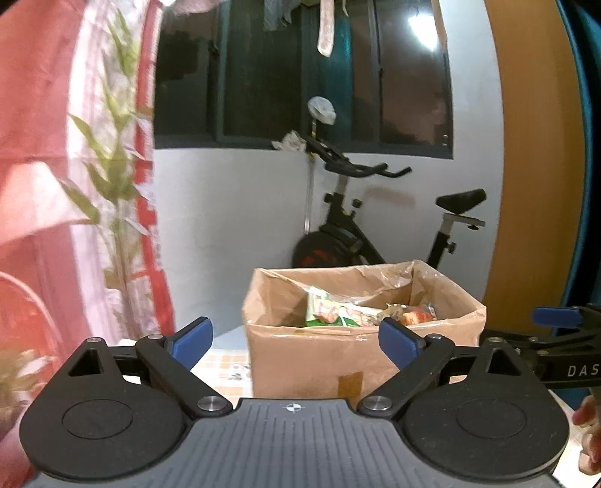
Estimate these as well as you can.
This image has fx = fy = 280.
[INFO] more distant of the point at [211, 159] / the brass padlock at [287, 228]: Not in the image
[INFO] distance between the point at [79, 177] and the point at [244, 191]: 1.01 metres
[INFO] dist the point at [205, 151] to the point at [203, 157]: 0.03 metres
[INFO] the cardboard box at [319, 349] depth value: 0.27 metres
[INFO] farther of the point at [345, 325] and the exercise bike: The exercise bike
